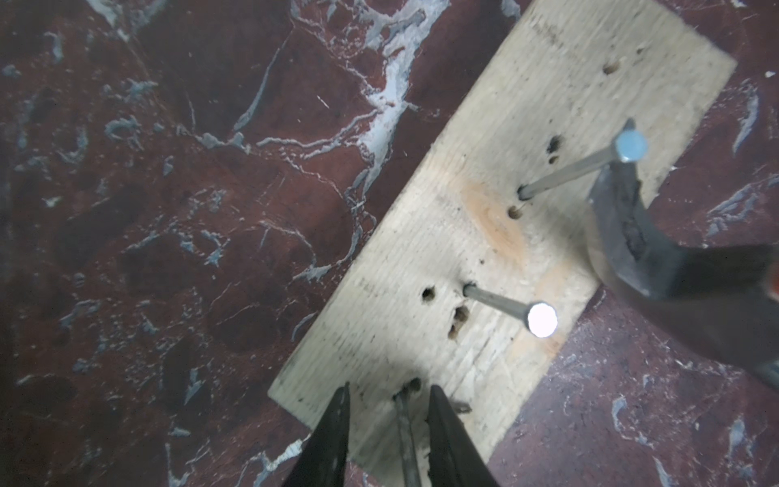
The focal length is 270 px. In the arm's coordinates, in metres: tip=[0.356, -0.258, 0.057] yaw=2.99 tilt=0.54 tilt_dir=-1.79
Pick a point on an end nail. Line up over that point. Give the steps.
End nail: at (405, 425)
Spot straight below the gripper: (388, 392)
Gap right in the image: about 0.006 m
Gap up in the image: about -0.003 m
Image right, in the arm's axes = (cos(yaw), sin(yaw)) = (cos(2.99), sin(2.99)) = (-0.989, 0.151)
Image up, in the arm's axes = (-sin(yaw), cos(yaw)) = (-0.151, -0.989)
Move = gap right * image right + gap up * image up = 0.006 * (-0.989, 0.151) + (-0.003) * (-0.151, -0.989) = (-0.005, 0.004) m
Goal = tip + move = (0.356, -0.258) + (-0.005, 0.004) = (0.351, -0.254) m
Distance to move = sqrt((-0.005)^2 + 0.004^2) = 0.006 m
Lined up before the move (within 0.02 m)? 0.006 < 0.02, so yes
